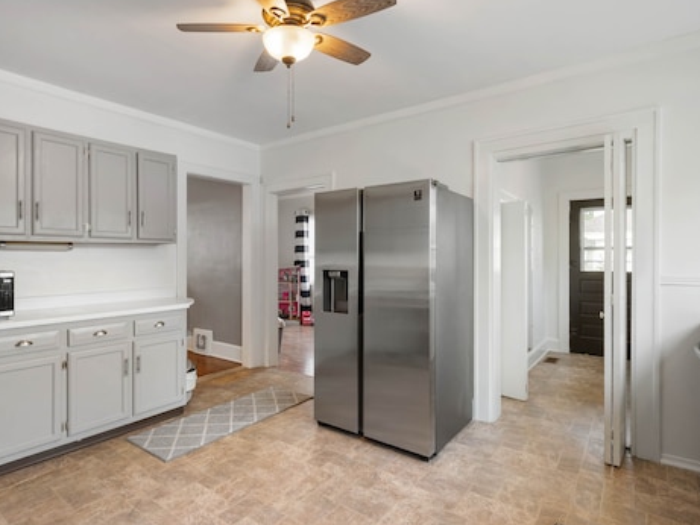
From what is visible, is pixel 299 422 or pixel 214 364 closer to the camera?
pixel 299 422

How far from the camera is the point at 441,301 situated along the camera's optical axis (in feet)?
9.66

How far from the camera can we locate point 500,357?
12.8 feet

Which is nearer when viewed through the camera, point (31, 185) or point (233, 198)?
point (31, 185)

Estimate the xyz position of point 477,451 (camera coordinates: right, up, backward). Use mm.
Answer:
(840, -1280, -3022)

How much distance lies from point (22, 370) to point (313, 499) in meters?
1.91

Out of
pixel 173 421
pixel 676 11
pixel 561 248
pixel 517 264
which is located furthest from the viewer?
pixel 561 248

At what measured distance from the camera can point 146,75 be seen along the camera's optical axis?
2.86 m

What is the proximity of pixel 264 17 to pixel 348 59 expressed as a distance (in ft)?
1.61

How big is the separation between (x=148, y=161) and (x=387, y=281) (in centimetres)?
222

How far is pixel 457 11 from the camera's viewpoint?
2339mm

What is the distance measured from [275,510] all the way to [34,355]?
1750mm

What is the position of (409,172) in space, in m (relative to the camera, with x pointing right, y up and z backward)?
(0.50, 0.80, -3.84)

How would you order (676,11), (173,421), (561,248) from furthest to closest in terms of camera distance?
(561,248) > (173,421) > (676,11)

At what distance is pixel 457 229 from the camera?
3.20m

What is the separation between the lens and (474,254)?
11.6 feet

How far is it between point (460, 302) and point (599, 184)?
3.55 meters

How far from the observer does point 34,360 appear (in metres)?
2.43

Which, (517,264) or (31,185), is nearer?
(31,185)

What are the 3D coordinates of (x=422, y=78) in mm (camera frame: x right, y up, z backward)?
(517, 1360, -3182)

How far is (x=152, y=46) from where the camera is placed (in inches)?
97.7

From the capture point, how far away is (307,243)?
8.93m

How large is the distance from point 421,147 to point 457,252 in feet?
3.61
